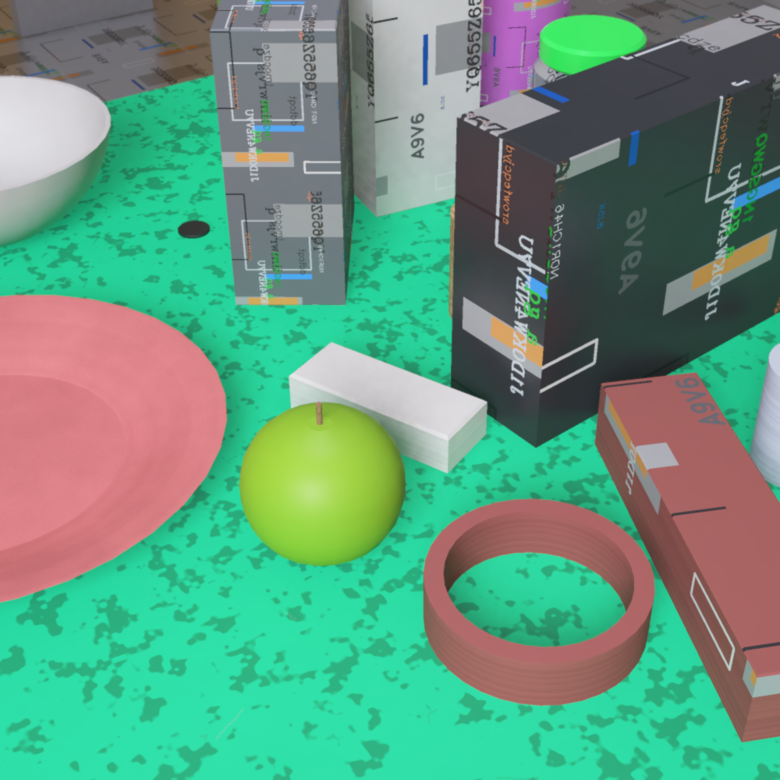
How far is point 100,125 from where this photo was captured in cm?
79.7

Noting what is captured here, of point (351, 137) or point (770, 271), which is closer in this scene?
point (770, 271)

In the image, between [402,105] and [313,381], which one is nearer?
[313,381]

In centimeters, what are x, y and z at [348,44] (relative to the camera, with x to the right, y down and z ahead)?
(-2.4, -19.6, 72.8)

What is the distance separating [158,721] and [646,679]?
18.9 cm

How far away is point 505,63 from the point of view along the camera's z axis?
816mm

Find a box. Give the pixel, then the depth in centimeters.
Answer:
[286,147], 66.0 centimeters

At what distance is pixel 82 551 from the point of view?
0.537 meters

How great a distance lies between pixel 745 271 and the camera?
2.169 feet

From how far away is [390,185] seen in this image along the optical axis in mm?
789

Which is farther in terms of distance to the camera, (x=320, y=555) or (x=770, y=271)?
(x=770, y=271)

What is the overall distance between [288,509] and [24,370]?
218mm

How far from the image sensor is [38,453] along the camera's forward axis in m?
0.608

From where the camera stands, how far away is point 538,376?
1.933ft

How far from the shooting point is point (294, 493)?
1.677 ft

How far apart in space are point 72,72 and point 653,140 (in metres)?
2.985

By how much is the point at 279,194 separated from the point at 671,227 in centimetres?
20.7

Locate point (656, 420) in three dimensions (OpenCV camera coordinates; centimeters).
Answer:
(11.9, 1.3, 57.0)
